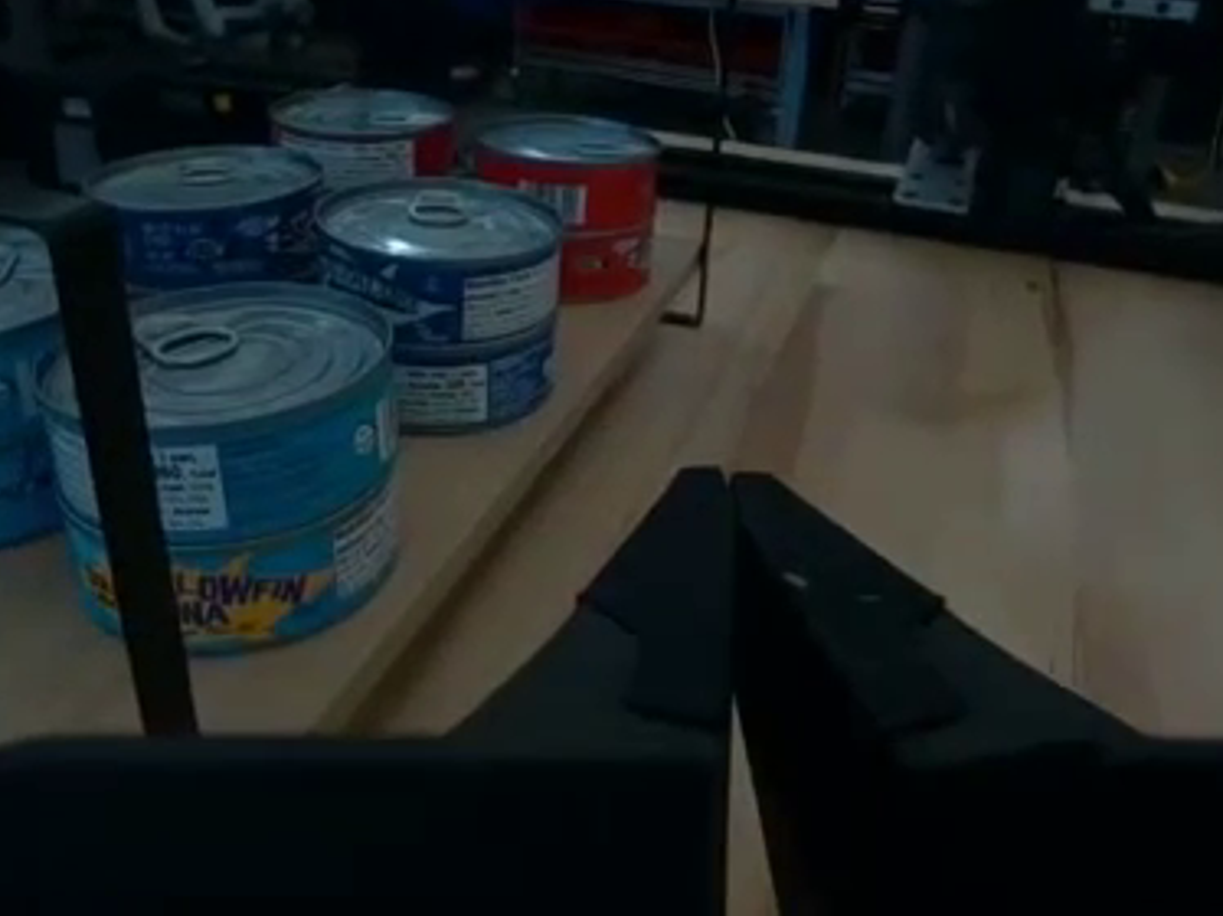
The blue tin seen at [439, 246] less wide than 50 mm? (Y/N)
N
please estimate depth for the round blue-labelled tuna tin seen at [217, 201]
Use millimetres.
368 mm
